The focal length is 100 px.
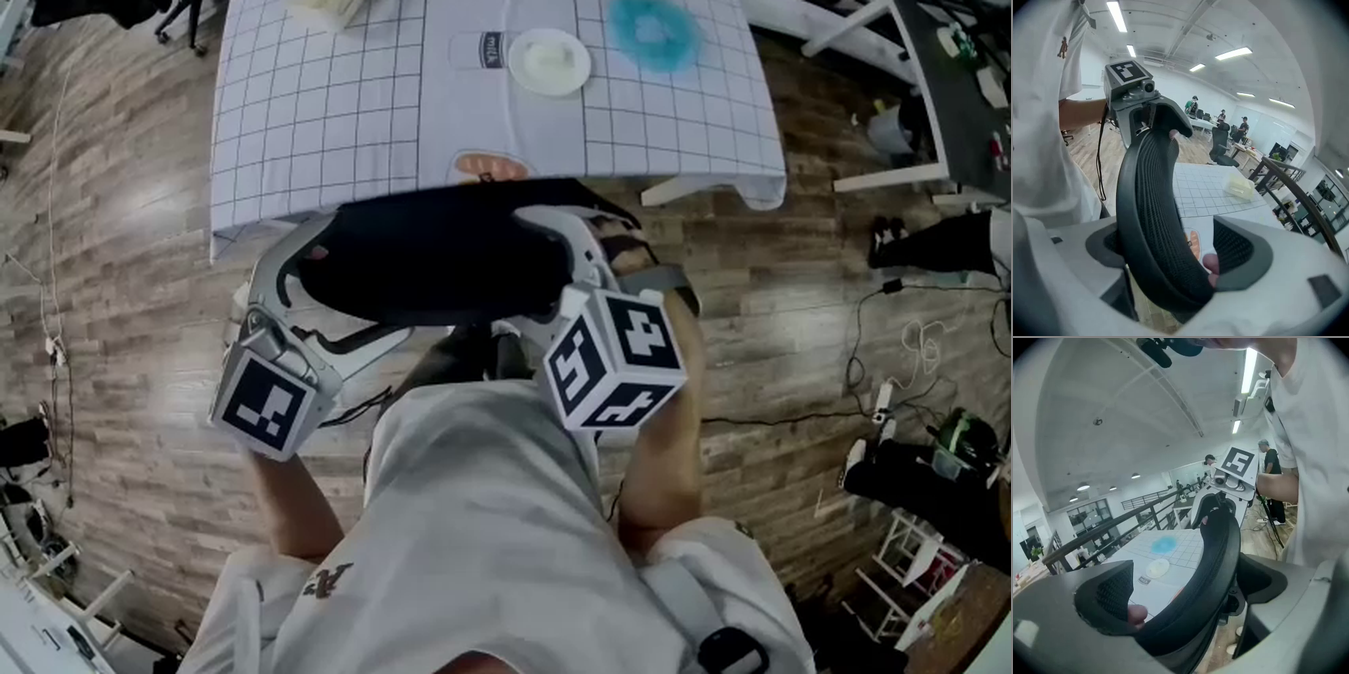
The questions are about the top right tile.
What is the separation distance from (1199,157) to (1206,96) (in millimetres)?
4274

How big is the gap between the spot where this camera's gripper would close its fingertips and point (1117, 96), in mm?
214

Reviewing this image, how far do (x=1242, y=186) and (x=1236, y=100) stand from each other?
6997mm

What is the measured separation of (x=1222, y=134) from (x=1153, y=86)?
205.4cm

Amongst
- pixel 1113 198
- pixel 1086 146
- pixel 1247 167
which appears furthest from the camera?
pixel 1247 167

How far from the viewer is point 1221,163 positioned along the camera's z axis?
5.877 feet

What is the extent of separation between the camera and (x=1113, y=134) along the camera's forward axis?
245.0cm

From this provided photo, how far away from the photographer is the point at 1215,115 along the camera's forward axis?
213.61 inches

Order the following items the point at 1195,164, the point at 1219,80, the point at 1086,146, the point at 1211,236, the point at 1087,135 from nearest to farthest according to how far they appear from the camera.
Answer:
the point at 1211,236 < the point at 1195,164 < the point at 1086,146 < the point at 1087,135 < the point at 1219,80

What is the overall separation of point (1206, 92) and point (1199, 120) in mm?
2662

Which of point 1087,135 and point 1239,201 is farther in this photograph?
point 1087,135

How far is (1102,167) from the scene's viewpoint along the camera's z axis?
142.3 centimetres

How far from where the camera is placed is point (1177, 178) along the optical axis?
25.68 inches

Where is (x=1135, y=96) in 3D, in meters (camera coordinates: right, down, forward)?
(-0.083, -0.132, 0.148)

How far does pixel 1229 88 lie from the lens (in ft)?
14.841

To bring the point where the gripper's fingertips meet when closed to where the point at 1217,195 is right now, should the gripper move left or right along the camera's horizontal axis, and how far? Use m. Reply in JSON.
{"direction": "right", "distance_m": 0.254}

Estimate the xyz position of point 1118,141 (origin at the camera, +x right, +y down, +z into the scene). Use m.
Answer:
(-1.613, -0.686, 2.225)

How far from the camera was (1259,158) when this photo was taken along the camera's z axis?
1.806 m

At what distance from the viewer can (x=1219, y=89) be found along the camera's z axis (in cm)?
449.5

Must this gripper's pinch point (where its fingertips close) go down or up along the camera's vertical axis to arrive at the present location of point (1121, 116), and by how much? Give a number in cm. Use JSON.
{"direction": "up", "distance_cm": 13.3}

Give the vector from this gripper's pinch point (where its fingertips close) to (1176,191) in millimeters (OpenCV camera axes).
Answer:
(-11, 87, 450)

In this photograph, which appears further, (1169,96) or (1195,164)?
(1169,96)

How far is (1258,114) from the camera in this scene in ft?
13.447

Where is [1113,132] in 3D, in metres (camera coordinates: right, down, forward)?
(-2.070, -1.096, 2.537)

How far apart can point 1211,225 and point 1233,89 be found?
7.134m

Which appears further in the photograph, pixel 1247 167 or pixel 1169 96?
pixel 1169 96

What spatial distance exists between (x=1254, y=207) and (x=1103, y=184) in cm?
178.2
